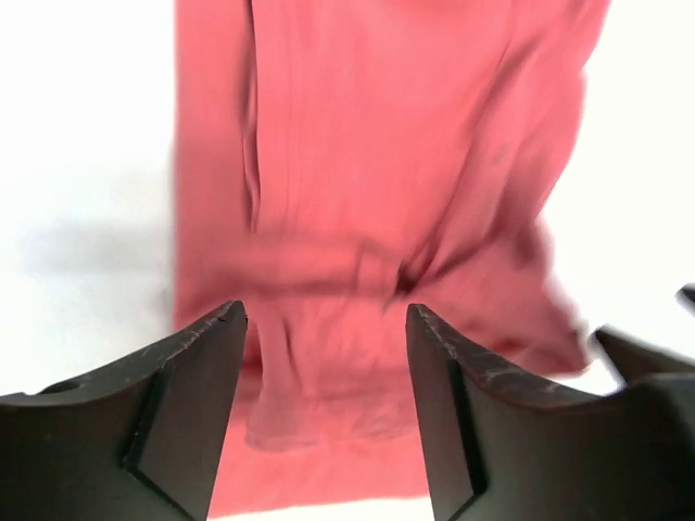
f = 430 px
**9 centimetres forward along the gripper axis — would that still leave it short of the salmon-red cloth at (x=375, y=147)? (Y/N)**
Y

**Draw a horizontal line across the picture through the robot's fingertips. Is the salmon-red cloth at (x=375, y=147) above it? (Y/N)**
Y.

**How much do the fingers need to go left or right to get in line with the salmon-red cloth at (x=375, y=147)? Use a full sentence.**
In the left-right direction, the salmon-red cloth at (x=375, y=147) is displaced from the claw by 0.025 metres right.

